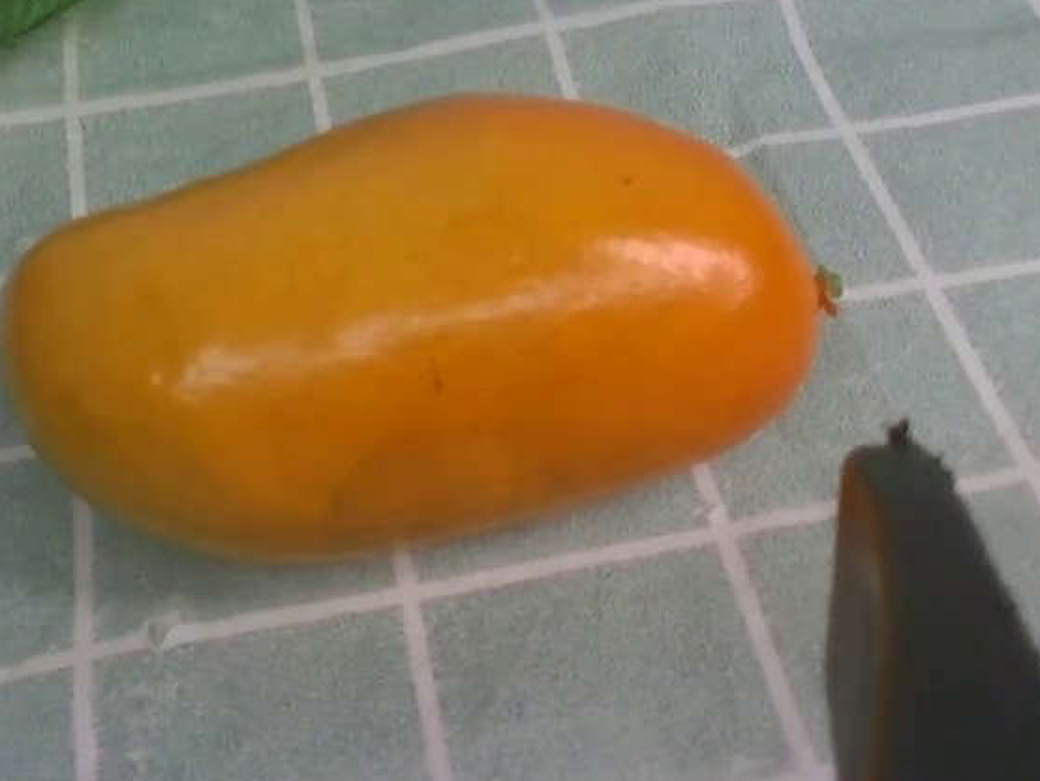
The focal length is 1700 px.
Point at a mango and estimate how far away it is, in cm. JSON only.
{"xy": [383, 342], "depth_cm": 22.7}
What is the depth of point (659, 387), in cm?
23.2
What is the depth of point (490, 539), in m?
0.254
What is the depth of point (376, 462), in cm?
23.0
